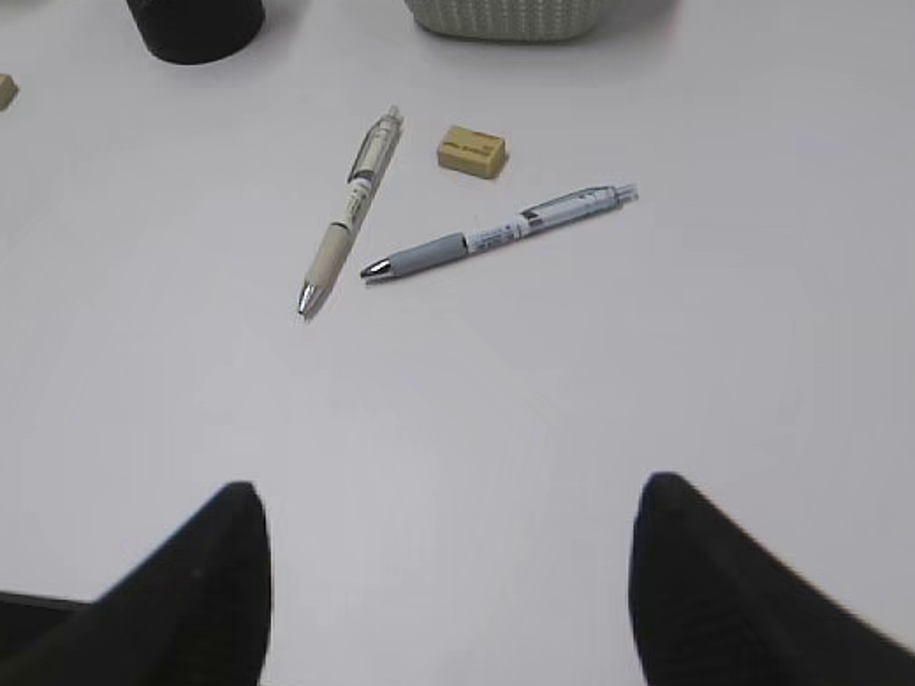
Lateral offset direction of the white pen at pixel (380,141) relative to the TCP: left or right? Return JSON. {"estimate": "left"}
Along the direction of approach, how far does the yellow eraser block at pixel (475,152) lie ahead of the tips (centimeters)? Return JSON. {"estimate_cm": 35.3}
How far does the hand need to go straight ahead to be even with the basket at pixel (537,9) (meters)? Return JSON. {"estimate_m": 0.417}
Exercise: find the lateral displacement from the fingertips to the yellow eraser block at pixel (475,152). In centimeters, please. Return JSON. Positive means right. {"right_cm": 1.9}
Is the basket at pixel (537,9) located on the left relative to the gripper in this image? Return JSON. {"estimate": false}
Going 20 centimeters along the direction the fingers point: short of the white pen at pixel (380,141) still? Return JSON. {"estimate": true}
